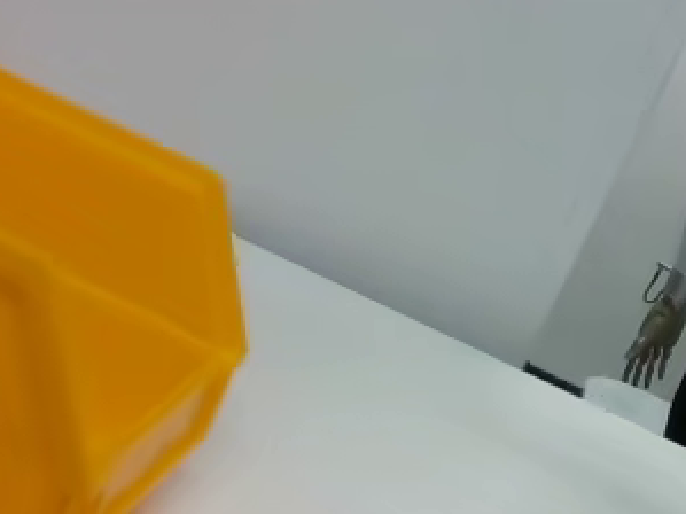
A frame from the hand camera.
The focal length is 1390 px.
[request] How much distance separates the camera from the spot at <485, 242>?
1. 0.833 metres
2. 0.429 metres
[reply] 1
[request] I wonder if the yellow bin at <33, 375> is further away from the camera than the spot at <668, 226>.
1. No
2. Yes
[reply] 1
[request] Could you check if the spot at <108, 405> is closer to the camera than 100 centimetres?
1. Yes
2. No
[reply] 1
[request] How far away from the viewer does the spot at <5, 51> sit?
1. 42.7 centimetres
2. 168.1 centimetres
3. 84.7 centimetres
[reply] 3
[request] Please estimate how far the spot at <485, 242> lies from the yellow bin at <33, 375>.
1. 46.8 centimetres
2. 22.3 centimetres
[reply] 1
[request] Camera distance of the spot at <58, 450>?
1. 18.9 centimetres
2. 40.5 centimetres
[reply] 2
